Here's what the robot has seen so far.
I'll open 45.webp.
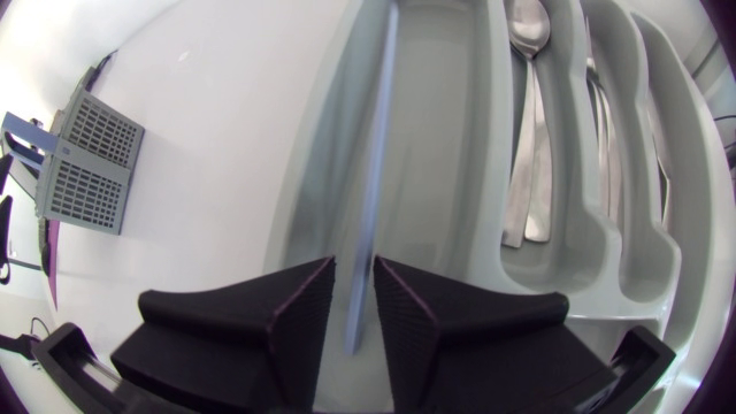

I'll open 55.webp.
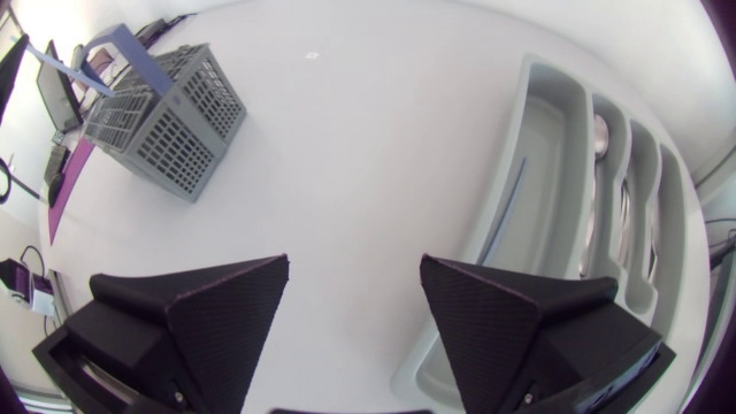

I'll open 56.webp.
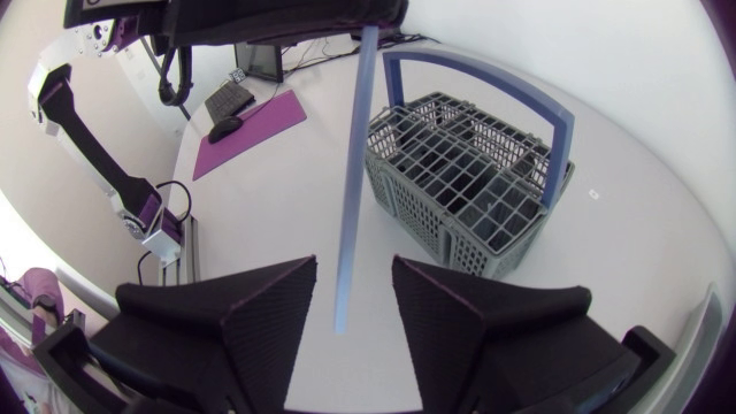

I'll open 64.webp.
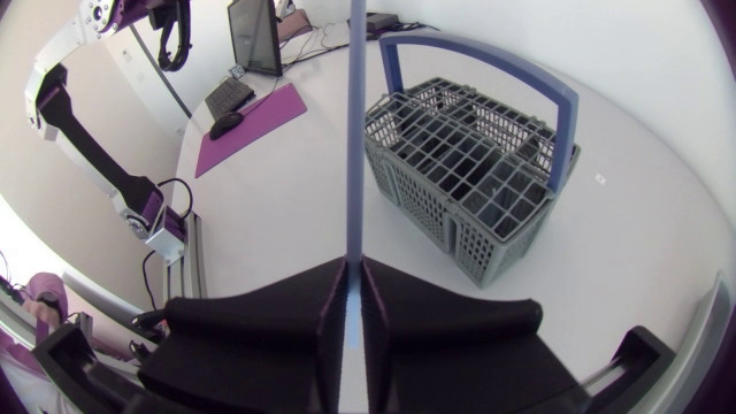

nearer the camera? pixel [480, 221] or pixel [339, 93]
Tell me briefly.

Looks like pixel [480, 221].

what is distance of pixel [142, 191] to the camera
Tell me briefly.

Its depth is about 33.2 cm.

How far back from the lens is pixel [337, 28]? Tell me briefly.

113.2 cm.

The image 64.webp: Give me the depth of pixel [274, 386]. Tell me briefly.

Pixel [274, 386] sits about 3.3 cm away.

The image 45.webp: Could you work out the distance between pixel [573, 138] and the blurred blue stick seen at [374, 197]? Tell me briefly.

I'd say 12.8 cm.

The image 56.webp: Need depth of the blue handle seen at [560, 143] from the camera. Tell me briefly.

Roughly 13.8 cm from the viewpoint.

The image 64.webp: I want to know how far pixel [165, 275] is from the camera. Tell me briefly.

That's 35.8 cm.

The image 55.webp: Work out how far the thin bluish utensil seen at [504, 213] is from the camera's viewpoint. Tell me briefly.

20.9 cm or so.

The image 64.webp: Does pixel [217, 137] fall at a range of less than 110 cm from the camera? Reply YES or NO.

YES

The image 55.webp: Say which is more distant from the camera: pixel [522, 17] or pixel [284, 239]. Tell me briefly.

I'd go with pixel [522, 17].

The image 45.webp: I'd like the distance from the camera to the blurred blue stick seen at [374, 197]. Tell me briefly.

It's about 14.6 cm away.

